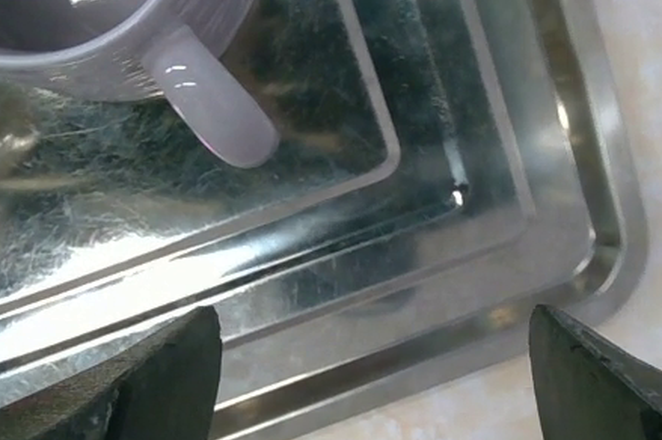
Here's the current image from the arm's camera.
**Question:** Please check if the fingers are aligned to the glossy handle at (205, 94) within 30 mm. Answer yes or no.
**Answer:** no

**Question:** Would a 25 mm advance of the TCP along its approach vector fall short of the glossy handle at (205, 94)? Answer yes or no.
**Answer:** yes

